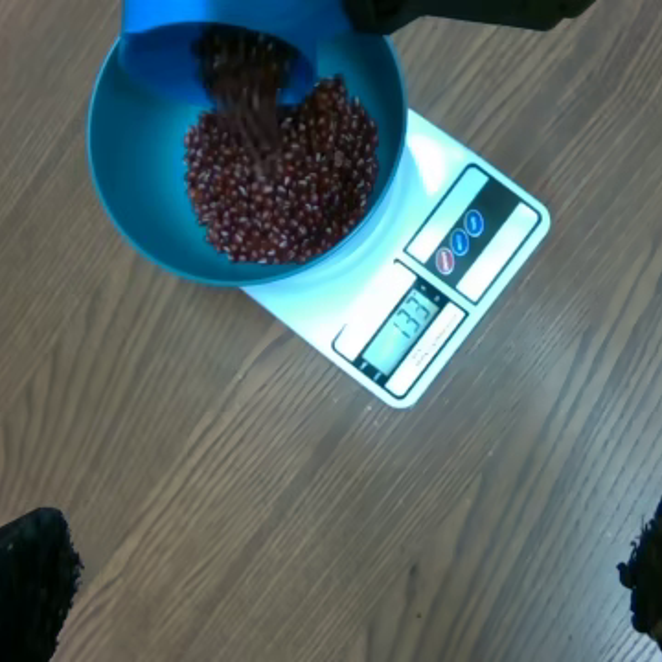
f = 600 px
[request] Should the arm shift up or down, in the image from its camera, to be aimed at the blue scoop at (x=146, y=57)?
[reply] up
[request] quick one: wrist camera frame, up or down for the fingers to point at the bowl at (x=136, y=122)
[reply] up
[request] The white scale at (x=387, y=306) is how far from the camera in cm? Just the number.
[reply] 36.4
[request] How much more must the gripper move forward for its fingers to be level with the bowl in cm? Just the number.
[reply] 28.3
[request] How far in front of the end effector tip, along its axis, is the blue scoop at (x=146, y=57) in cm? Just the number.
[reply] 21.6
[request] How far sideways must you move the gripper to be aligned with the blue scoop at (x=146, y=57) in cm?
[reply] left: 9.7
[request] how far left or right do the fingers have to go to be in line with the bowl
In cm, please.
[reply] left: 13.0
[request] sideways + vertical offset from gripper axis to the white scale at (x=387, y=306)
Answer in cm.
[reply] right: 1.2, down: 7.4
